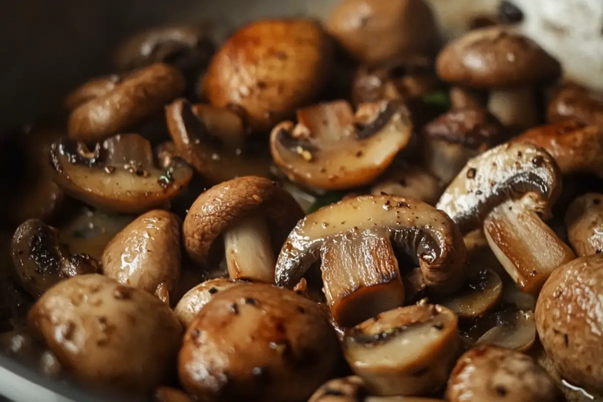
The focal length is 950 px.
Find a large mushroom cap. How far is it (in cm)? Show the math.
Position in the image: (495, 60)
Edge pixels: (438, 58), (559, 64)
Size in the image = sqrt((559 - 438)**2 + (64 - 58)**2) = 121 px
Real size ~ 3.3 cm
Distance from the camera = focal length * real size / size in the image = 950 * 3.3 / 121 = 25.9 cm
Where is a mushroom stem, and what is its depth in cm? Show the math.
Position in the image: (524, 244)
Edge pixels: (497, 206), (547, 277)
Size in the image = sqrt((547 - 497)**2 + (277 - 206)**2) = 87 px
Real size ~ 2.0 cm
Distance from the camera = focal length * real size / size in the image = 950 * 2.0 / 87 = 21.8 cm
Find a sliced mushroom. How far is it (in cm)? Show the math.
Position in the image: (373, 253)
Edge pixels: (277, 262), (464, 244)
Size in the image = sqrt((464 - 277)**2 + (262 - 244)**2) = 188 px
Real size ~ 4.2 cm
Distance from the camera = focal length * real size / size in the image = 950 * 4.2 / 188 = 21.2 cm
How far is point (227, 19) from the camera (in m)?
0.323
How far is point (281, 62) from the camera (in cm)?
26.6
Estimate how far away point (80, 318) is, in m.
0.192
